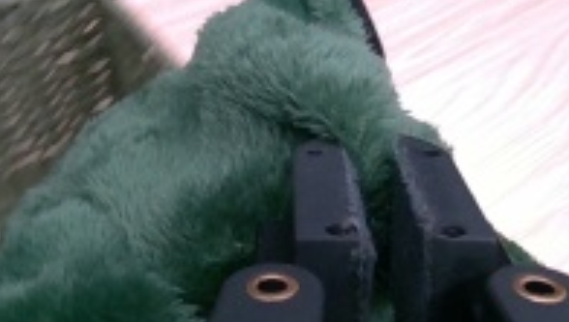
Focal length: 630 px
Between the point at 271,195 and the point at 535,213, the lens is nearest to the point at 271,195.
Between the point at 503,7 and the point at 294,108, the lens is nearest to the point at 294,108.
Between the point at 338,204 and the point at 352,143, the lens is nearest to the point at 338,204.
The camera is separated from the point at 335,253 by 8.1 centimeters.
